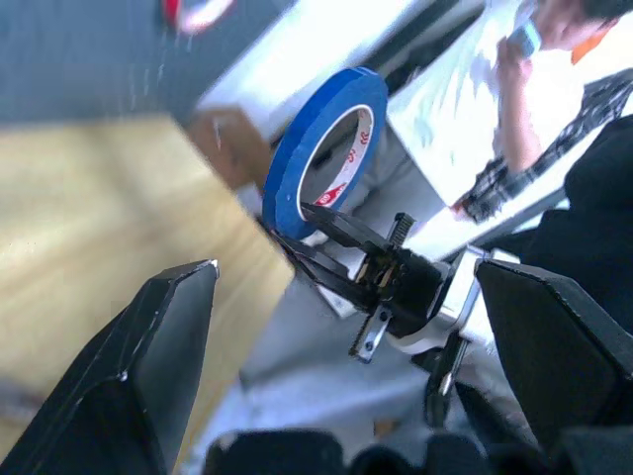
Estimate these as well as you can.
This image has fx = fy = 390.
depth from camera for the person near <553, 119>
It's roughly 907 mm from the lens.
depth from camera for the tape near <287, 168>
It's roughly 223 mm from the lens.
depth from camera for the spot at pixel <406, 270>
It's roughly 226 mm from the lens.
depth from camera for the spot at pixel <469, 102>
It's roughly 896 mm from the lens.
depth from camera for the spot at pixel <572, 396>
It's roughly 69 mm from the lens.
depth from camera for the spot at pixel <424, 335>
It's roughly 226 mm from the lens.
